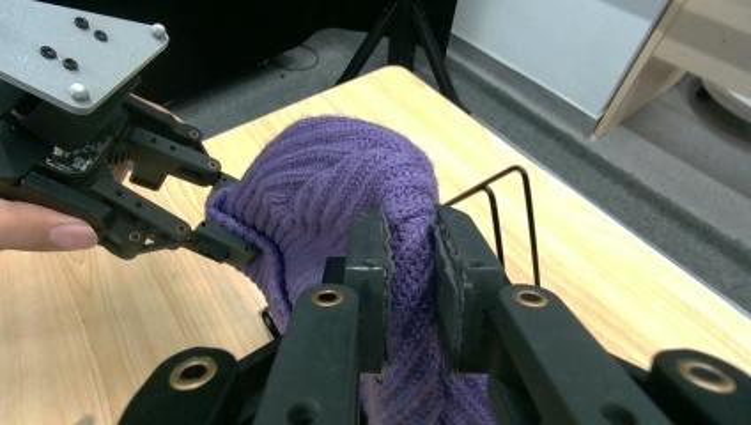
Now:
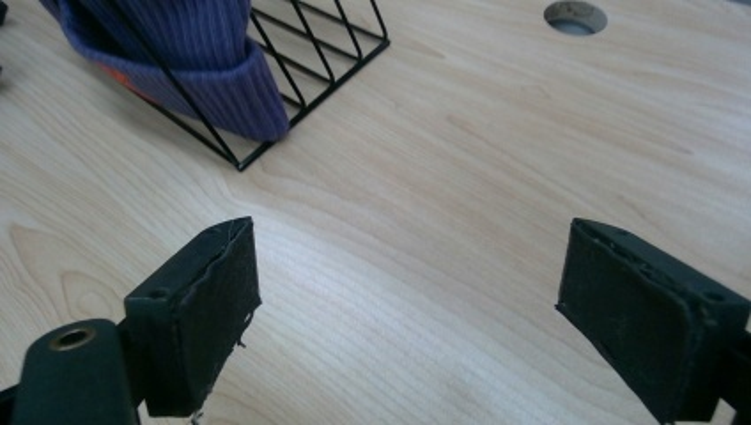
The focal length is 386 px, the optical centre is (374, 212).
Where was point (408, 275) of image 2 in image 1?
out of view
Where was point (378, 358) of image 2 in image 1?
out of view
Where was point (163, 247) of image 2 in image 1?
out of view
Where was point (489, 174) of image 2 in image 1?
out of view
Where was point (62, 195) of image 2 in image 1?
out of view
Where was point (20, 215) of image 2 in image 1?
out of view
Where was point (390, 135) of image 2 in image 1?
out of view
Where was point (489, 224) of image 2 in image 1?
out of view
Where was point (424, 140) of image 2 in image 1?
out of view
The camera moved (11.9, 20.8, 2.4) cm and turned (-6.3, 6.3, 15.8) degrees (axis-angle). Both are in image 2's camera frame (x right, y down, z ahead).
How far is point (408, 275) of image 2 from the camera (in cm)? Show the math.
Match in image 1: out of view, so can't triangulate
Depth by eye ≈ 20.8 cm
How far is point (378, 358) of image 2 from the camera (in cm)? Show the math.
Match in image 1: out of view, so can't triangulate
Depth by eye ≈ 18.7 cm
